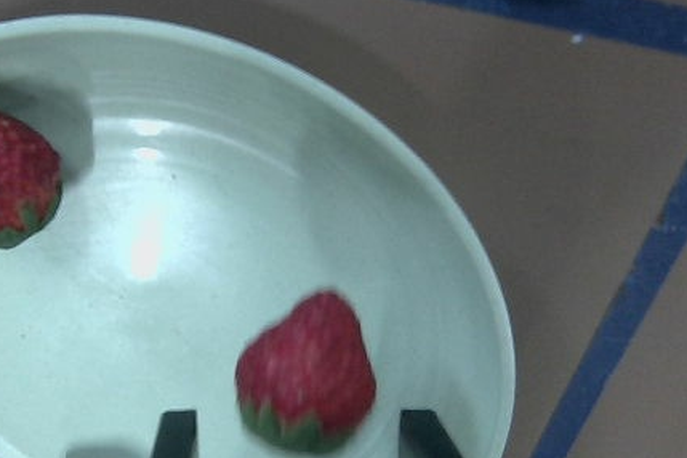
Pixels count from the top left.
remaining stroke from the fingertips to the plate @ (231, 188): 4 centimetres
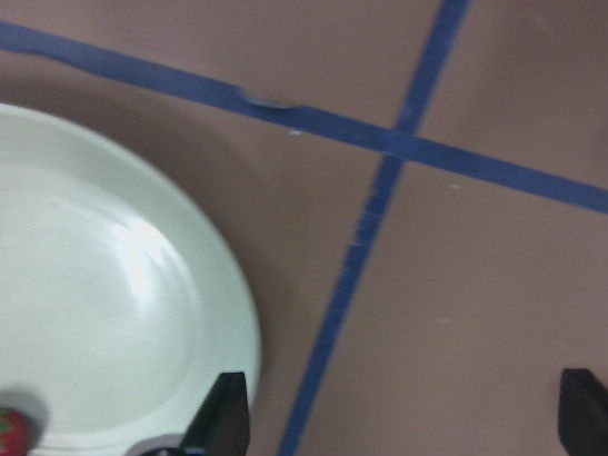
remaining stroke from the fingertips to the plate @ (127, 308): 6 centimetres
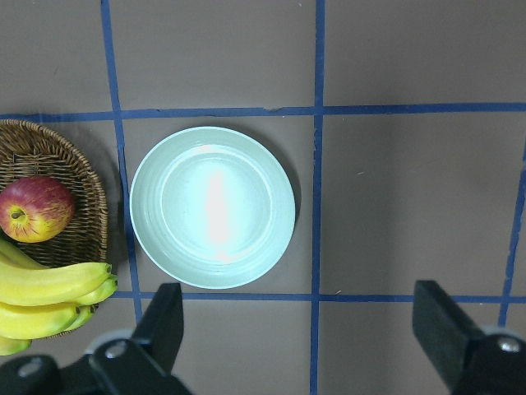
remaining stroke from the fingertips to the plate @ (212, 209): 31 centimetres
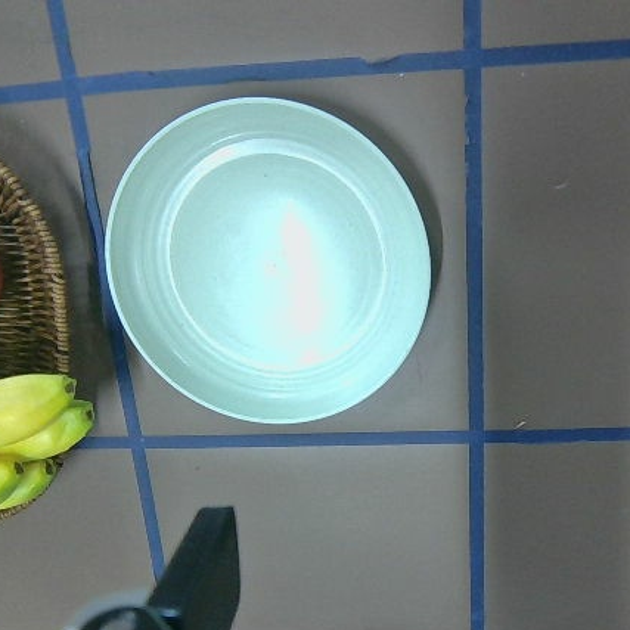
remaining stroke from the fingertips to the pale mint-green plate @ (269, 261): 28 centimetres
